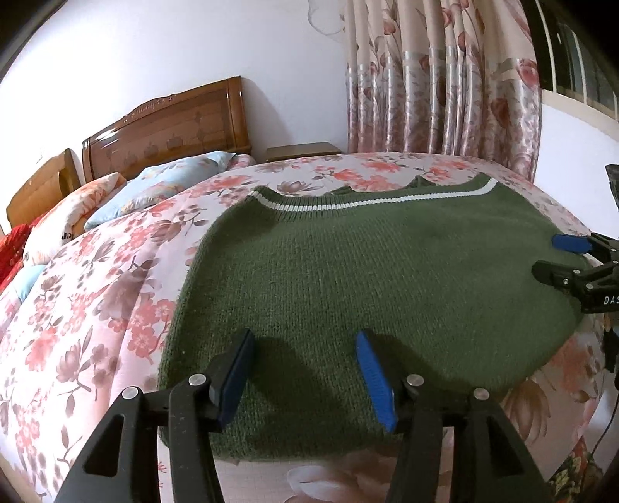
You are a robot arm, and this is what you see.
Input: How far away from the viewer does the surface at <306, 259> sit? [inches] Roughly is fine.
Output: 6 inches
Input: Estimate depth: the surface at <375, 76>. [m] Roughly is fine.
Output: 0.87 metres
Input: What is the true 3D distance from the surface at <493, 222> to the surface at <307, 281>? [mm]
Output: 209 millimetres
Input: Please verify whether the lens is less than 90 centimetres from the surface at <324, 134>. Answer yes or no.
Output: no
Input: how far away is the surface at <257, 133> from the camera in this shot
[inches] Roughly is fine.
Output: 60 inches
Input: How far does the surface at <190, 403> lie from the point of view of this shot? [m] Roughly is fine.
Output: 0.06 metres
